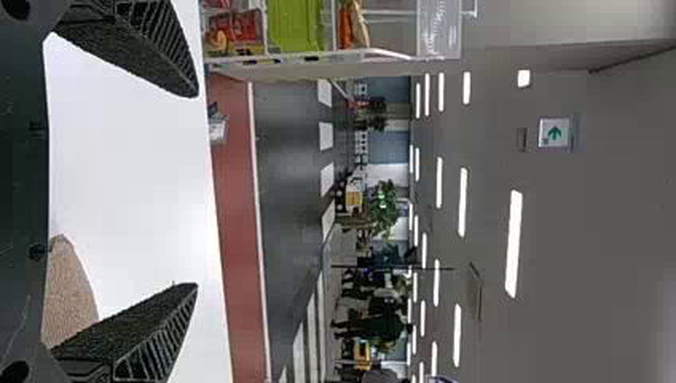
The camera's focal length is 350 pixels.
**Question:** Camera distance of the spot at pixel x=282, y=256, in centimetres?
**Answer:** Approximately 409.7cm.

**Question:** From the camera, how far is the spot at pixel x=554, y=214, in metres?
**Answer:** Approximately 3.277m.

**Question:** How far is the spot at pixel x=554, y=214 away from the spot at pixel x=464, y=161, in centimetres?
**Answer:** Approximately 329.3cm.

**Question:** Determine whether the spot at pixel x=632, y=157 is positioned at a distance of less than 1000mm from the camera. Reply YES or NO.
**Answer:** NO.

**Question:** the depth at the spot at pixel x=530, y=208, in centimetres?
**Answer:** Approximately 378.7cm.

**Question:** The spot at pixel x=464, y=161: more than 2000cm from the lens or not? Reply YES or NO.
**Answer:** NO.

